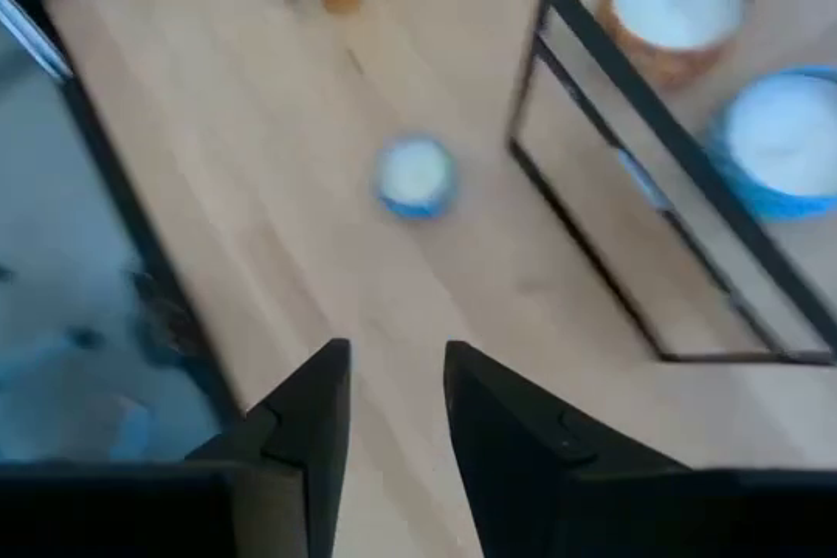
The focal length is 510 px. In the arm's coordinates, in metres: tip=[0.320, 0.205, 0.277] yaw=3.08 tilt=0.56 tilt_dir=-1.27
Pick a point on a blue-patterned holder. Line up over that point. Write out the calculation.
Blue-patterned holder: at (777, 206)
Spot straight below the gripper: (451, 360)
Error right in the image ≈ 0.140 m
Error up in the image ≈ 0.064 m
Image right, in the arm's axes = (cos(yaw), sin(yaw)) = (cos(3.08), sin(3.08)) = (-0.998, 0.062)
Image up, in the arm's axes = (-sin(yaw), cos(yaw)) = (-0.062, -0.998)
Move = error right * image right + error up * image up = 0.140 * (-0.998, 0.062) + 0.064 * (-0.062, -0.998) = (-0.144, -0.055) m
New position = tip + move = (0.320, 0.205) + (-0.144, -0.055) = (0.176, 0.150) m
Distance to move = sqrt((-0.144)^2 + (-0.055)^2) = 0.154 m
Lined up to begin with (within 0.02 m)? 0.154 >= 0.02, so no
